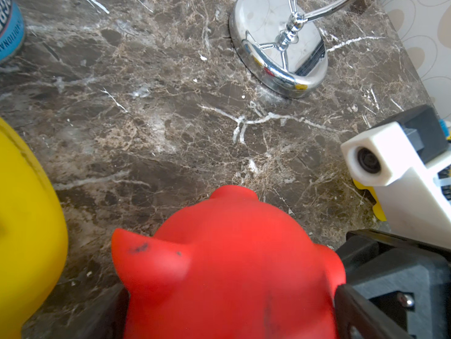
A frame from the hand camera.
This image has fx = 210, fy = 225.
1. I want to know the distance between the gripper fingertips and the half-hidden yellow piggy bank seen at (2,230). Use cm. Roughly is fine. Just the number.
8
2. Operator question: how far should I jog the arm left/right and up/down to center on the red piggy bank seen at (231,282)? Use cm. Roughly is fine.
0 to the right, 2 up
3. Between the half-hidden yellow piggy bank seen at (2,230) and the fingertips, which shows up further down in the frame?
the fingertips
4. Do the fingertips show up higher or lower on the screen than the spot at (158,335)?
higher
